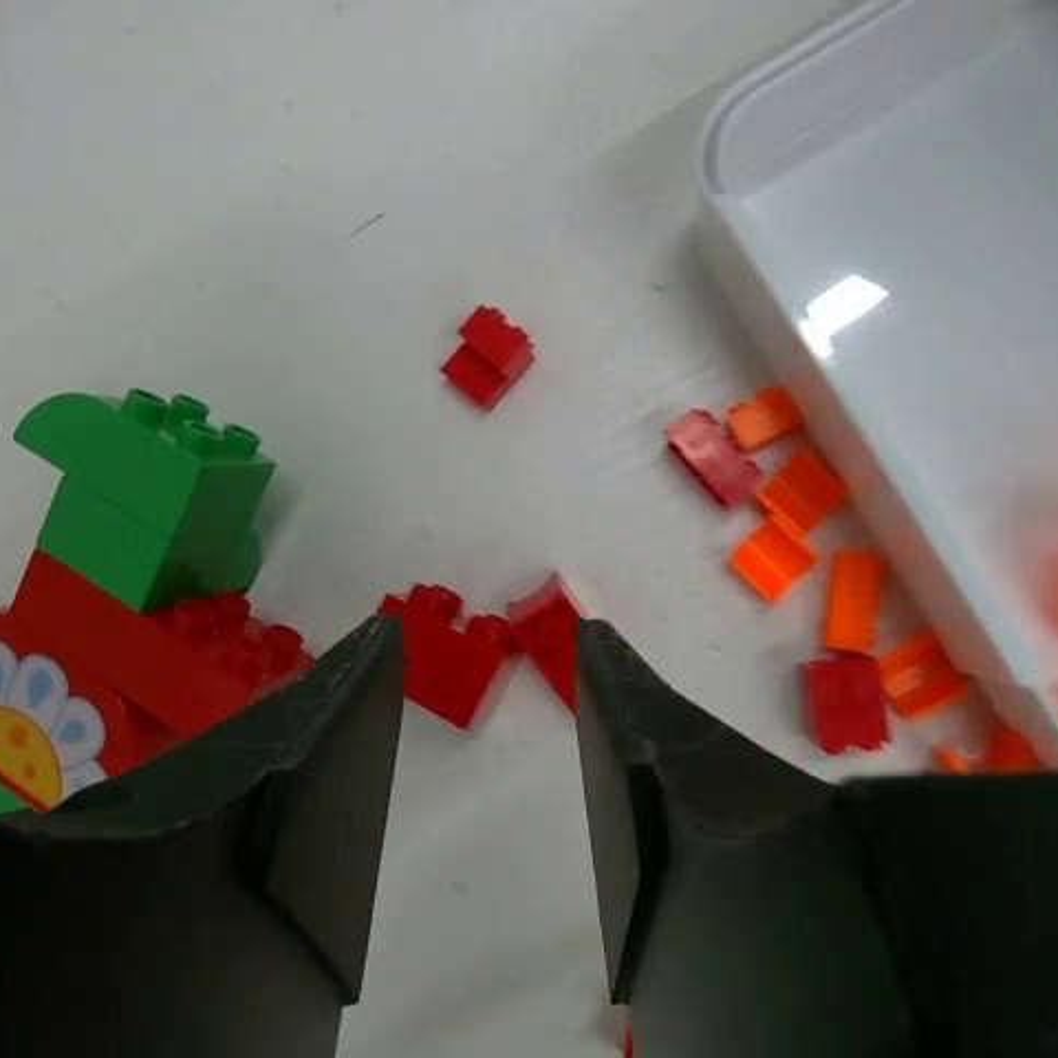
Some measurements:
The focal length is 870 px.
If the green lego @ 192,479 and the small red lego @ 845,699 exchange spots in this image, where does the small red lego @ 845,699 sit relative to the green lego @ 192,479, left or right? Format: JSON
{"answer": "left"}
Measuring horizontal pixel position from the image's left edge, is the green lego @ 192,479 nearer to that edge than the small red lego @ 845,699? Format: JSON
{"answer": "yes"}
